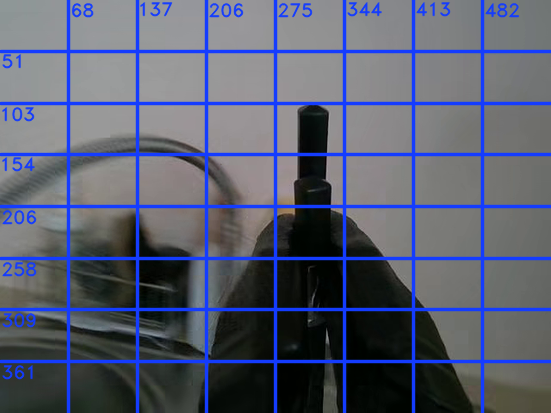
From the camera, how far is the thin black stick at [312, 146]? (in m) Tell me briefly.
Depth: 0.088 m.

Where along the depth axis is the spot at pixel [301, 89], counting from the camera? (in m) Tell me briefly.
I'd say 0.415 m.

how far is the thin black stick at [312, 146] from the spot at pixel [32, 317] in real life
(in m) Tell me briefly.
Estimated: 0.495 m.

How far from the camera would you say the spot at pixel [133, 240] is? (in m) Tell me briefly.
0.404 m from the camera.

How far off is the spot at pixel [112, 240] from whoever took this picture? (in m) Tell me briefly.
Looks like 0.377 m.

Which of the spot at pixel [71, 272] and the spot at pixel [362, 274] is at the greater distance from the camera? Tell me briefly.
The spot at pixel [71, 272] is deeper.

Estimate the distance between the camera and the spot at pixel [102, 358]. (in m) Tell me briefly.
Depth: 0.395 m.

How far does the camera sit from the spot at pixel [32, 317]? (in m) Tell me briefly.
Maybe 0.436 m.

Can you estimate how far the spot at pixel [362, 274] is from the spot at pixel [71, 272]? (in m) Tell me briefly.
It comes to 0.429 m.

